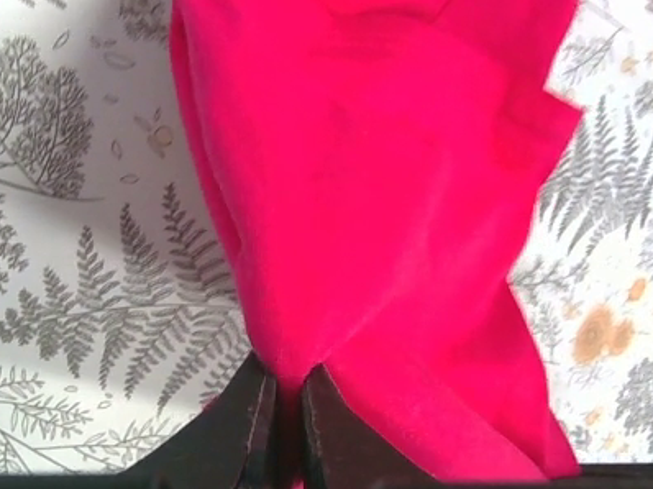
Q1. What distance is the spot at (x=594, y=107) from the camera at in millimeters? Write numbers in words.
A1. Four hundred seven millimetres.

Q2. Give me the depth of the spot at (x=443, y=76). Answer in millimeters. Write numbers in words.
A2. Three hundred eight millimetres.

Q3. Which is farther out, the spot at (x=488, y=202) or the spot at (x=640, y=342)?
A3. The spot at (x=640, y=342).

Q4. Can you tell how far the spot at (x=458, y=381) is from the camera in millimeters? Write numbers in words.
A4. Two hundred eighty-four millimetres.

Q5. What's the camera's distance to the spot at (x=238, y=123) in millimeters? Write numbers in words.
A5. Two hundred thirty millimetres.

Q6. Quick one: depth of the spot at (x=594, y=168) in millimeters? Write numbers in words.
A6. Four hundred twenty-four millimetres.

